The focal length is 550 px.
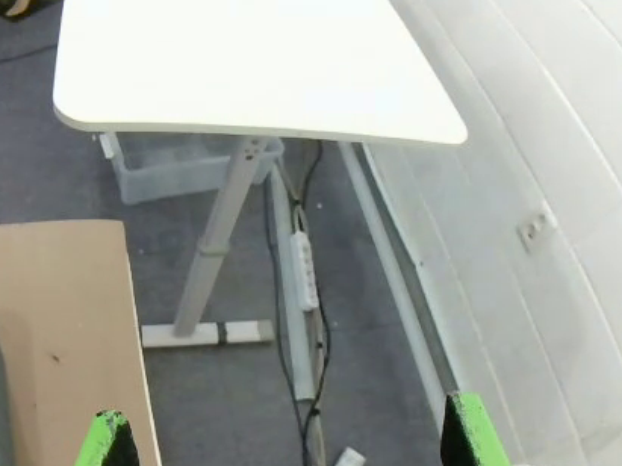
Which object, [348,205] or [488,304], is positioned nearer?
[488,304]

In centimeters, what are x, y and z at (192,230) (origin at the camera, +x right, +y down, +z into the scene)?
(-35.8, -1.0, 164.9)

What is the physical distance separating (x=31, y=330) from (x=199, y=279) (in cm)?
73.7

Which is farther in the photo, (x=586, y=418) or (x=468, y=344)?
(x=468, y=344)

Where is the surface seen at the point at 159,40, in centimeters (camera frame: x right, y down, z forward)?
(-20.8, -27.3, 72.0)

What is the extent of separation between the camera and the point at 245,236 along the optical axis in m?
1.705

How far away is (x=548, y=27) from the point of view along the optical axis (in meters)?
1.214

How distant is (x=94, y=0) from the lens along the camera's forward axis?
73.8 centimetres

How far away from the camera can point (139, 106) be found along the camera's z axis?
629 millimetres

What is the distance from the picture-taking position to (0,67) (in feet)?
5.875

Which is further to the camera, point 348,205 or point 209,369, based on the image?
point 348,205

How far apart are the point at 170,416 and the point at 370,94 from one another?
95.9 centimetres

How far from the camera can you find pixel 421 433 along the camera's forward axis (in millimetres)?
1492

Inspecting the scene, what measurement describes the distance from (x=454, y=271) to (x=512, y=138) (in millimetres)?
445

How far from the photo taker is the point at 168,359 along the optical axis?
139.9cm

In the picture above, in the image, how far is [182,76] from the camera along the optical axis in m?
0.687

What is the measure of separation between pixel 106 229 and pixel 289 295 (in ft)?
3.668

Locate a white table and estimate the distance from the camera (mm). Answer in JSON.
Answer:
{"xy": [250, 26], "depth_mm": 804}
